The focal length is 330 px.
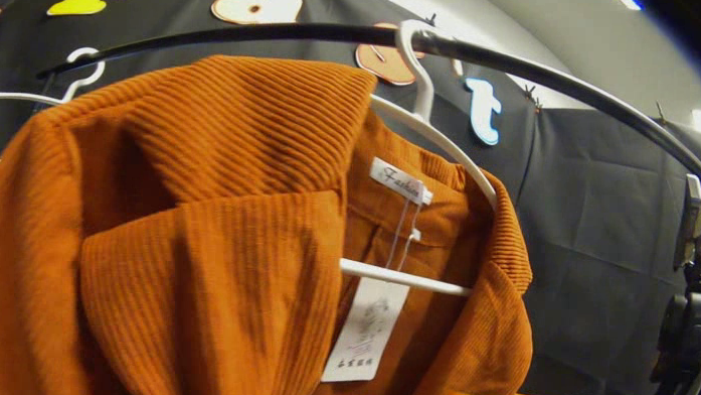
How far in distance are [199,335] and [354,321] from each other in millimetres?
108

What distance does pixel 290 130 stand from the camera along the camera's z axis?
108 mm

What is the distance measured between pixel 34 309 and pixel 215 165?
90 mm

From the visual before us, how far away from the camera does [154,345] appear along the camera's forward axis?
0.078 metres

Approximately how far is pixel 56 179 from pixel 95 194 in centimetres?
1.7

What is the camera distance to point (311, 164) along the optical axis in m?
0.105

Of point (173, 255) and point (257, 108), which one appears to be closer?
point (173, 255)

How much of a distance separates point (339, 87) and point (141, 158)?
0.261 feet

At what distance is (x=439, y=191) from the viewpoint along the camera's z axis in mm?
205

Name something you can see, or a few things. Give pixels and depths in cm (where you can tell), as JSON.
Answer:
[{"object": "paper tag", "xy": [367, 328], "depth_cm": 17.7}, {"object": "white hanger", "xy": [424, 99]}, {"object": "black rail", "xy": [533, 72]}]

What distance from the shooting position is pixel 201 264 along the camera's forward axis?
8.5 centimetres

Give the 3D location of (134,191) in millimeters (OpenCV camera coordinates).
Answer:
(-77, -5, 98)

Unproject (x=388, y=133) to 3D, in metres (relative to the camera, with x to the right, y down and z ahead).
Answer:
(0.023, -0.041, 0.180)

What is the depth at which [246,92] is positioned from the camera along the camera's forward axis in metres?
0.110

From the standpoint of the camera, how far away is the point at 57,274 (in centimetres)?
7.4

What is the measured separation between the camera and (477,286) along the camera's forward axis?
191 millimetres

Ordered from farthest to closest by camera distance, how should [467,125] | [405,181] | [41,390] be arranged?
[467,125], [405,181], [41,390]

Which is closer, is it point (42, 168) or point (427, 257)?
point (42, 168)
